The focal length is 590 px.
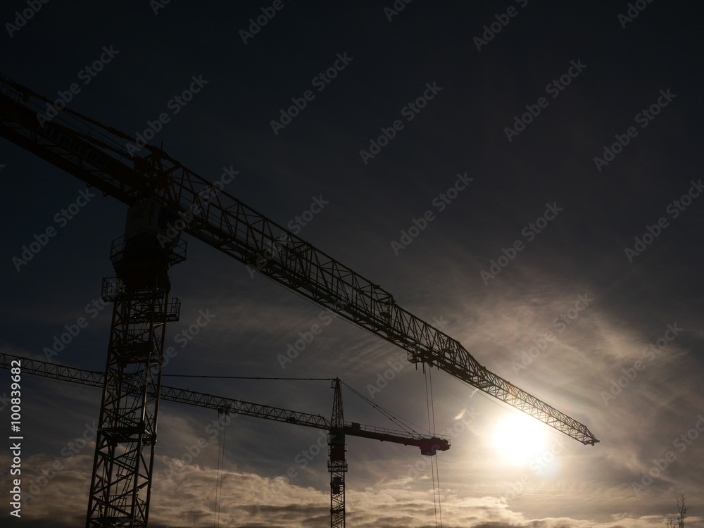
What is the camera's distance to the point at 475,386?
182ft

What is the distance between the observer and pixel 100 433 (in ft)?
95.3

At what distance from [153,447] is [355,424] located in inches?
1907

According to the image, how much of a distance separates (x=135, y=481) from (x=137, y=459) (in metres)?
1.07

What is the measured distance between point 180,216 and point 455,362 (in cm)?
2805

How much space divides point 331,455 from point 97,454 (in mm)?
48954

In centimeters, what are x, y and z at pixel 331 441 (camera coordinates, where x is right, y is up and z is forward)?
(-253, -2231, 7481)

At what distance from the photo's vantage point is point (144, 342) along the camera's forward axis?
101ft

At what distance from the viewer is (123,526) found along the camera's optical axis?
28.1 meters

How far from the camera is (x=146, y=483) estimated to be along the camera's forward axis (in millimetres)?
29328

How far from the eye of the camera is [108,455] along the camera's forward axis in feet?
95.1

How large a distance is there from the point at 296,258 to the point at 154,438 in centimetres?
1443

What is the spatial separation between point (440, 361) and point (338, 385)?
102 feet

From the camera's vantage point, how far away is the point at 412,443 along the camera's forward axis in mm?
76000

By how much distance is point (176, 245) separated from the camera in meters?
31.9

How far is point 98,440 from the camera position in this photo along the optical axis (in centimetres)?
2902

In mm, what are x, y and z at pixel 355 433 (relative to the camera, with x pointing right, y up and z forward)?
(403, -21532, 75500)

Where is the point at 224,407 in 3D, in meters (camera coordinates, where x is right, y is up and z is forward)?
(-15.12, -17.04, 70.25)
